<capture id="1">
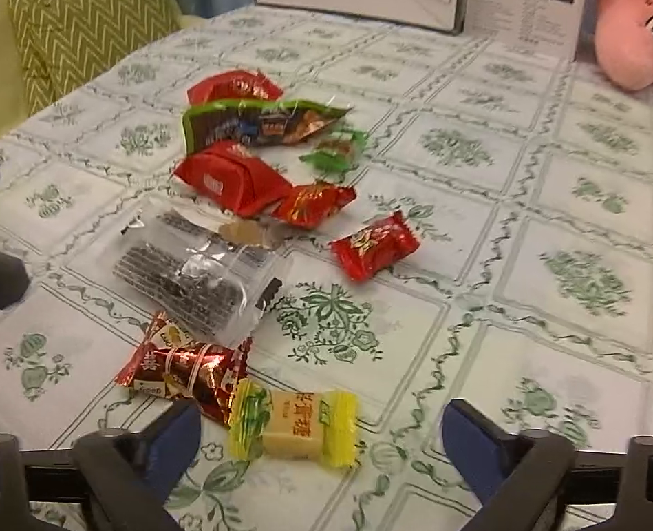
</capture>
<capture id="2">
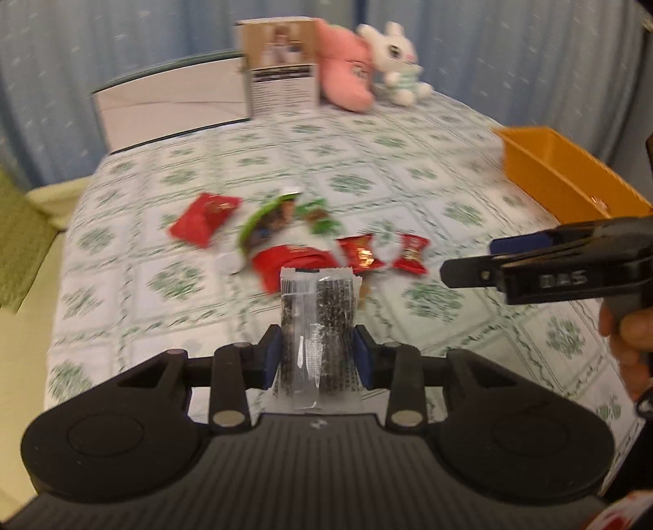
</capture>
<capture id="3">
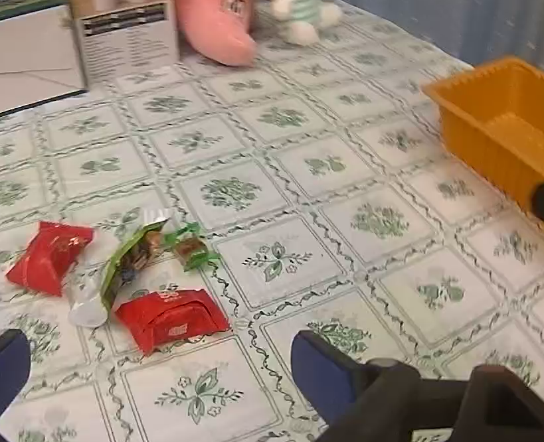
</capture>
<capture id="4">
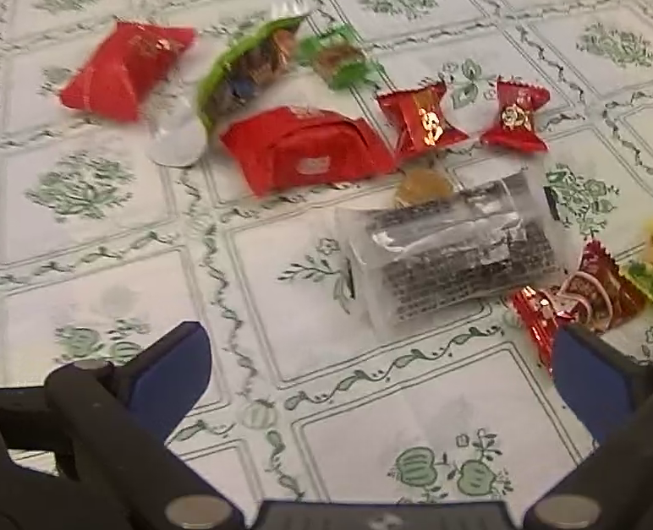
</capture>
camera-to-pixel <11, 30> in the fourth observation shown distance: 35.3 cm
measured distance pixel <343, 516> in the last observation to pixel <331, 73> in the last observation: 26.6 cm
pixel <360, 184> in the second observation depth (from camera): 34.8 cm
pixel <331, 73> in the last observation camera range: 30.2 cm
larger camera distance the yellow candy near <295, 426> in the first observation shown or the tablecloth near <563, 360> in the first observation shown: the tablecloth
